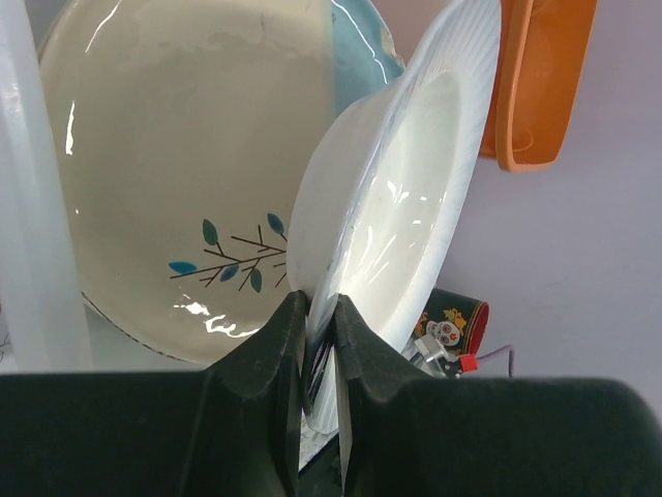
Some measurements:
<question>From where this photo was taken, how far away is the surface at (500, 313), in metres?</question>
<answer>around 0.781 m</answer>
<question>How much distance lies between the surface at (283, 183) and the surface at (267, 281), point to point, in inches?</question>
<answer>around 2.2 in</answer>
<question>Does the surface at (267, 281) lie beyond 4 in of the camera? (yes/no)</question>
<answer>yes</answer>
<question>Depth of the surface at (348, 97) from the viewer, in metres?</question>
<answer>around 0.241 m</answer>
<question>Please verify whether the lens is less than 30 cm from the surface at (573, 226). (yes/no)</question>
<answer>no</answer>
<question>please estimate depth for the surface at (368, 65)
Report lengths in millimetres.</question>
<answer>around 236 mm</answer>
